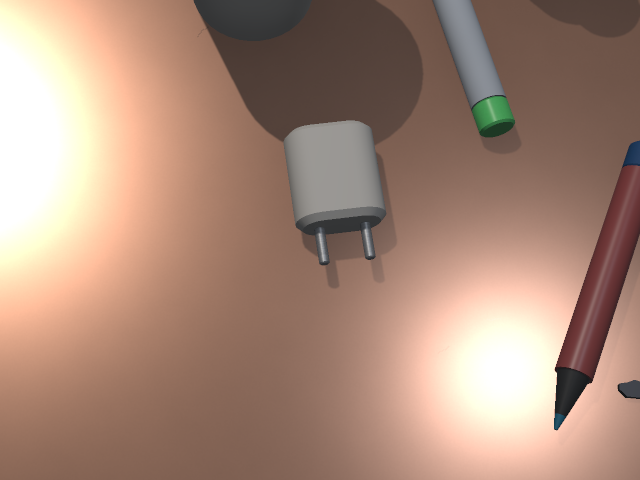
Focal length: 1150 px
i need the depth for the point at (585,50) -> ~52.3 cm
Could you check if the marker at (600,289) is closer to the camera than 70 cm? True or false? -> true
Kindly provide the distance between the charger at (335,182) and the marker at (600,289). -> ~11.6 cm
